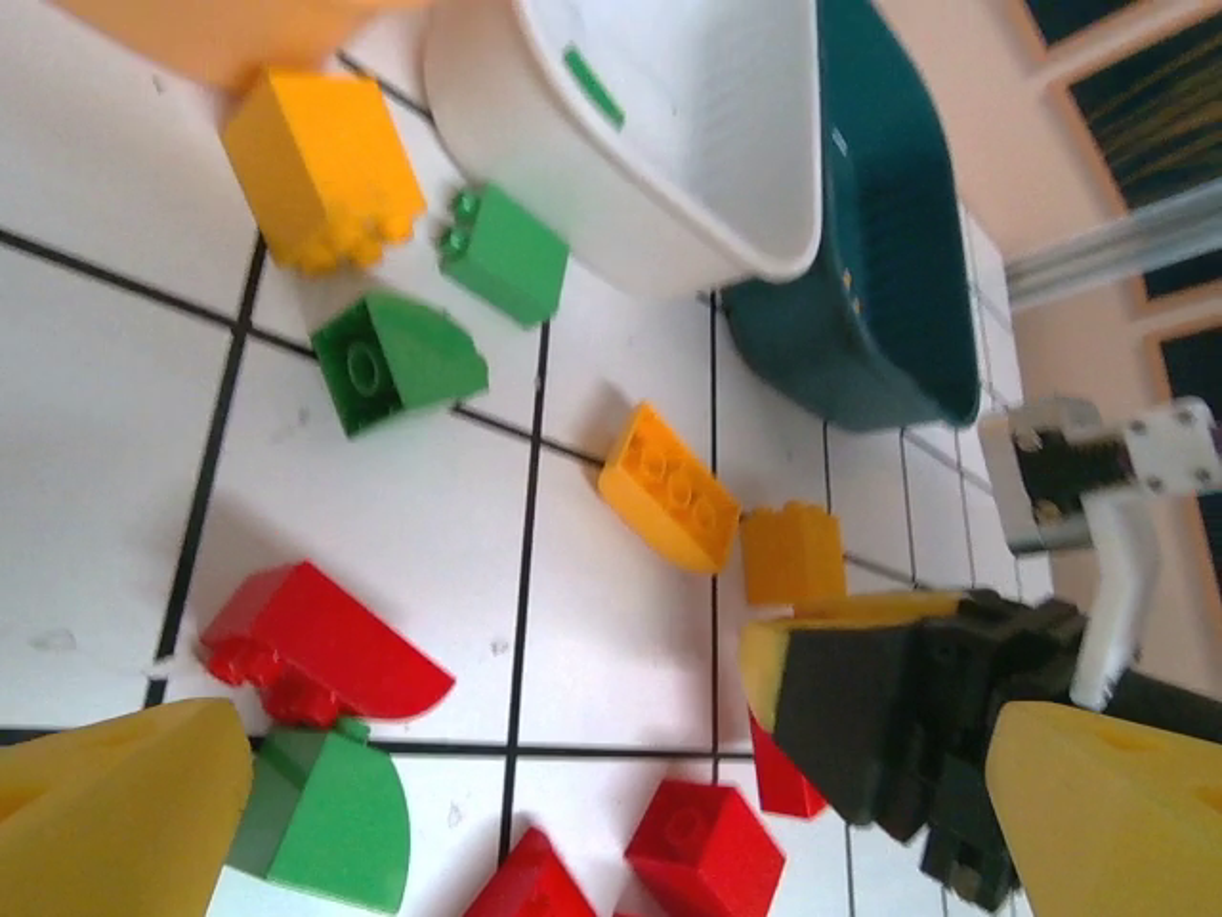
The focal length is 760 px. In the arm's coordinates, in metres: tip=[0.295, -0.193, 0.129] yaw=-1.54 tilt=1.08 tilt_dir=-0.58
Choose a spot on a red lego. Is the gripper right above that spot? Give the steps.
Red lego: at (291, 635)
Where the gripper would land: (231, 733)
Offset right in the picture ≈ -0.003 m
Offset up in the picture ≈ 0.019 m
Picture right, in the arm's axes = (cos(yaw), sin(yaw)) = (cos(-1.54), sin(-1.54)) = (0.031, -1.000)
Picture up, in the arm's axes = (-sin(yaw), cos(yaw)) = (1.000, 0.031)
Move = offset right · picture right + offset up · picture up = -0.003 · (0.031, -1.000) + 0.019 · (1.000, 0.031) = (0.019, 0.004) m
Target = tip + move = (0.295, -0.193) + (0.019, 0.004) = (0.314, -0.189) m
Distance to move = √(0.019² + 0.004²) = 0.019 m
Lined up (within 0.02 m)? 0.019 < 0.02, so yes
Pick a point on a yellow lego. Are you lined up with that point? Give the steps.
Yellow lego: at (319, 163)
Where the gripper would land: (231, 733)
Offset right in the picture ≈ -0.015 m (as if seen from straight overhead; perspective puts the point's pixel right of the landing spot)
Offset up in the picture ≈ 0.132 m
Picture right, in the arm's axes = (cos(yaw), sin(yaw)) = (cos(-1.54), sin(-1.54)) = (0.031, -1.000)
Picture up, in the arm's axes = (-sin(yaw), cos(yaw)) = (1.000, 0.031)
Move = offset right · picture right + offset up · picture up = -0.015 · (0.031, -1.000) + 0.132 · (1.000, 0.031) = (0.132, 0.019) m
Target = tip + move = (0.295, -0.193) + (0.132, 0.019) = (0.427, -0.174) m
Distance to move = √(0.132² + 0.019²) = 0.133 m
Lined up (within 0.02 m)? 0.133 ≥ 0.02, so no
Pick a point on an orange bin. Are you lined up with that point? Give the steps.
Orange bin: at (218, 42)
Where the gripper would land: (231, 733)
Offset right in the picture ≈ -0.041 m
Offset up in the picture ≈ 0.154 m
Picture right, in the arm's axes = (cos(yaw), sin(yaw)) = (cos(-1.54), sin(-1.54)) = (0.031, -1.000)
Picture up, in the arm's axes = (-sin(yaw), cos(yaw)) = (1.000, 0.031)
Move = offset right · picture right + offset up · picture up = -0.041 · (0.031, -1.000) + 0.154 · (1.000, 0.031) = (0.153, 0.046) m
Target = tip + move = (0.295, -0.193) + (0.153, 0.046) = (0.448, -0.147) m
Distance to move = √(0.153² + 0.046²) = 0.160 m
Lined up (within 0.02 m)? 0.160 ≥ 0.02, so no
